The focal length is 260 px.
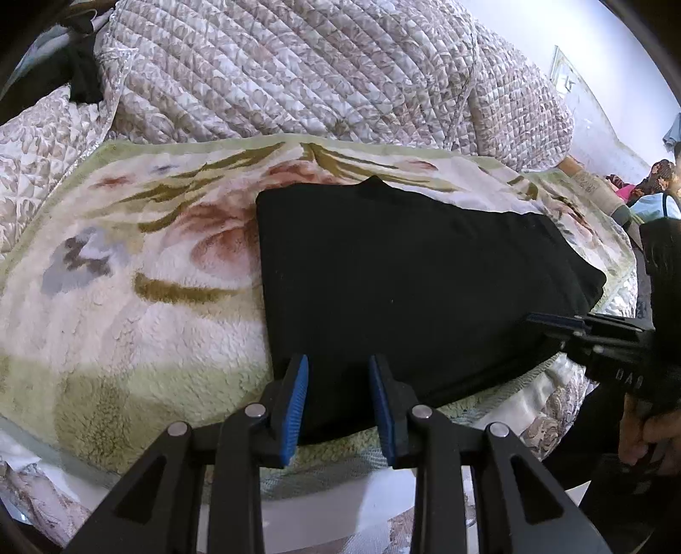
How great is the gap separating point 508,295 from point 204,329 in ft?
0.724

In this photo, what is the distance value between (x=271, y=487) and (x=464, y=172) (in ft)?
1.778

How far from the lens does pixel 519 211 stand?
360 mm

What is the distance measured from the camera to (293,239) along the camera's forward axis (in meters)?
0.177

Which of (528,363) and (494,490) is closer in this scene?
(494,490)

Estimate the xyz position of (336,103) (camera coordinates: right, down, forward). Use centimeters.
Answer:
(0.0, -37.5, 42.2)

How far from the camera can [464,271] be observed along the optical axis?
190mm

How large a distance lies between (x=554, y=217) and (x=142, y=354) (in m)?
0.629

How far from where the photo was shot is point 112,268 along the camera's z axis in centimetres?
14.1

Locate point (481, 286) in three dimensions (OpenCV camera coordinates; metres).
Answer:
(0.113, -0.005, 0.181)

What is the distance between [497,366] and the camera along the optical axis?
0.466ft

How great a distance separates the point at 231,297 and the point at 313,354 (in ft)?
0.206

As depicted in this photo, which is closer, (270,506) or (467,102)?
(270,506)

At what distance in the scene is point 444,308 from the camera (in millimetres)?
159

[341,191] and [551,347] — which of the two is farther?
[341,191]

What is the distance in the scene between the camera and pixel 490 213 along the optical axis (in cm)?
29.5

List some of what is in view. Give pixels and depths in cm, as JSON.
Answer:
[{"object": "flat black fabric pants", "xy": [408, 290], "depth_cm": 16.4}]

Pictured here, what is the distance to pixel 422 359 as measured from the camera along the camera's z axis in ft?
0.443
